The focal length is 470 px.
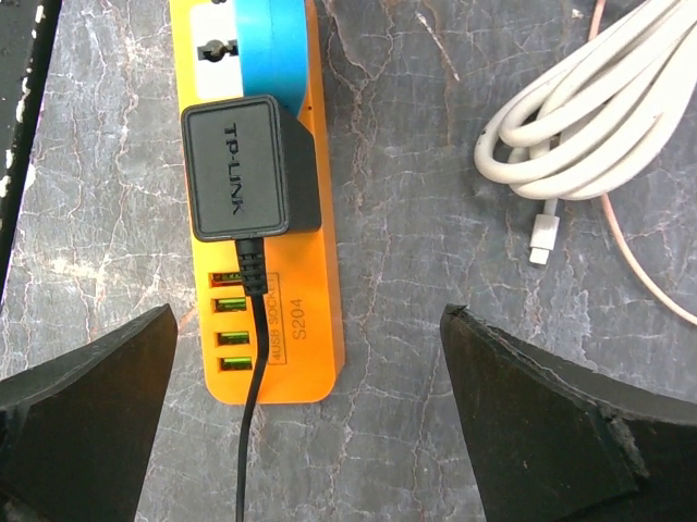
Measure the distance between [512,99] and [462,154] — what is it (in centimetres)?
2.8

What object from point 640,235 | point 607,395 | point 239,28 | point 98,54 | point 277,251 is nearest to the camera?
point 607,395

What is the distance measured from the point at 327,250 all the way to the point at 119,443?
0.299 ft

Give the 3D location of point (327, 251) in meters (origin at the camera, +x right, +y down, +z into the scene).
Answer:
(-0.008, -0.003, 0.168)

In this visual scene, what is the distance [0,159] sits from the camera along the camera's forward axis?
189 mm

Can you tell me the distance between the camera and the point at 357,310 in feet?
0.670

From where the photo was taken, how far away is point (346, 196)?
0.661 ft

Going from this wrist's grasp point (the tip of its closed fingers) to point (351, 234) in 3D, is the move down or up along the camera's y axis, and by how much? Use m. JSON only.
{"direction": "up", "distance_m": 0.029}

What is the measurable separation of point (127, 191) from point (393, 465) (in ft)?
0.546

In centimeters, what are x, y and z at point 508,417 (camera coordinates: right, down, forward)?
(3.4, 3.3, 10.3)

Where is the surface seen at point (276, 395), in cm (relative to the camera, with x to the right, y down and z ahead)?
(-2.6, 4.9, 16.9)

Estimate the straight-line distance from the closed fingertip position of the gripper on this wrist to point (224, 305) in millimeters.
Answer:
37

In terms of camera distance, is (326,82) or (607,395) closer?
(607,395)

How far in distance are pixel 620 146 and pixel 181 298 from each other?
173 mm

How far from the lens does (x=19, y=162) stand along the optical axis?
0.191 meters

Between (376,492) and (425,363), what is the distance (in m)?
0.062

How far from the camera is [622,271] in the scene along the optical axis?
21.1 centimetres

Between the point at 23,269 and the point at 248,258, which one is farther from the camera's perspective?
the point at 23,269

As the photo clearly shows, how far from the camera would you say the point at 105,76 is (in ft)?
0.628

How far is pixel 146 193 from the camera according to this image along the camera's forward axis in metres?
0.195

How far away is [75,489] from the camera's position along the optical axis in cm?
8.3

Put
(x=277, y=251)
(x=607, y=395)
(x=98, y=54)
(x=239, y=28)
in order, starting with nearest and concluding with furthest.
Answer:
(x=607, y=395), (x=239, y=28), (x=277, y=251), (x=98, y=54)

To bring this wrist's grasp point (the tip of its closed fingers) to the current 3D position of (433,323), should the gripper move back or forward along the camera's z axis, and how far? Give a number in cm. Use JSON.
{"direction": "forward", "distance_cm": 5.8}

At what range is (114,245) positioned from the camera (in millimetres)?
195

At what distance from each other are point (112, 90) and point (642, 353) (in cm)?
25.5

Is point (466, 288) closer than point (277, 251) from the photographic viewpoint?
No

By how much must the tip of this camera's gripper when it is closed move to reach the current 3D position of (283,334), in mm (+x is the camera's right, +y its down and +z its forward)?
(-10, 9, 17)
